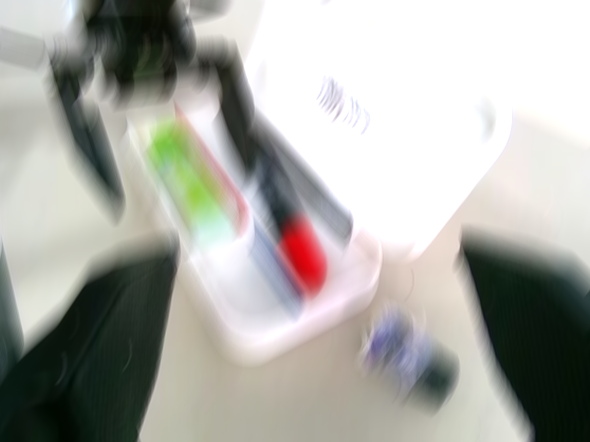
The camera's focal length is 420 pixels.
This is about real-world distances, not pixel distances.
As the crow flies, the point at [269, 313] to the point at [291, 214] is 2.3 inches.
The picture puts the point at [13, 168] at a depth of 11.2 inches.
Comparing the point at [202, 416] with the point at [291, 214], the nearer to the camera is the point at [202, 416].
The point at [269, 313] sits 8.3 inches from the camera.
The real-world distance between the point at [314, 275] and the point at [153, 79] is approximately 5.8 inches.
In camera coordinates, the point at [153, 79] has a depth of 9.6 inches.
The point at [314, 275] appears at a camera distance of 8.6 inches.
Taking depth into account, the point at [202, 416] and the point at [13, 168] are 8.8 inches apart.
